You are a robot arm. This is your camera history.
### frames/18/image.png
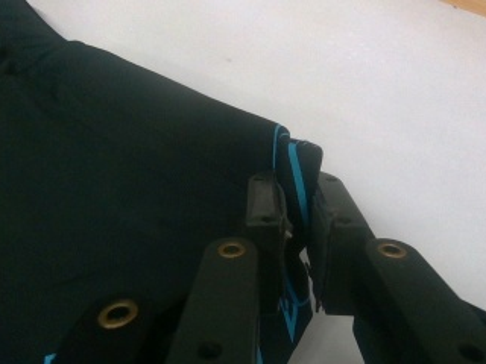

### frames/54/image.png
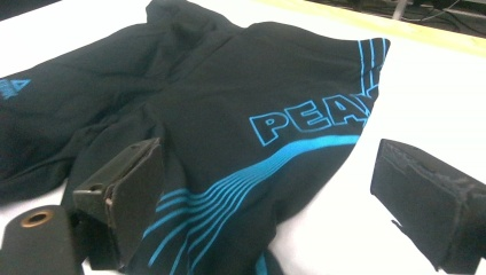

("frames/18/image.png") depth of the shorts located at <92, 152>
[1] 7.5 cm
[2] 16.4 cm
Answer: [2]
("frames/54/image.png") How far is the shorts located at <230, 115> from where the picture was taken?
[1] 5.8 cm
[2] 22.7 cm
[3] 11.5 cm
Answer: [2]
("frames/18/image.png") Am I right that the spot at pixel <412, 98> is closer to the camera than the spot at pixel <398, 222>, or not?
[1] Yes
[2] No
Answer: [2]
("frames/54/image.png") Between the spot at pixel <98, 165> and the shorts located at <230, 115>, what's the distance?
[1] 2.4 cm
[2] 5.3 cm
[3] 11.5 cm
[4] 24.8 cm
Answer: [3]
